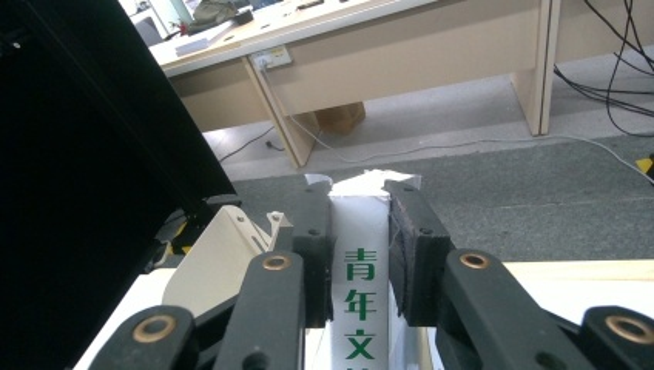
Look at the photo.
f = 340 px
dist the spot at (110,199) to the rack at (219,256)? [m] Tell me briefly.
It's about 1.3 metres.
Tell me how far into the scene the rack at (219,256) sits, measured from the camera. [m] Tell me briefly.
Its depth is about 0.4 metres.
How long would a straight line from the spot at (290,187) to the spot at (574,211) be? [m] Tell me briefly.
Roughly 1.2 metres.
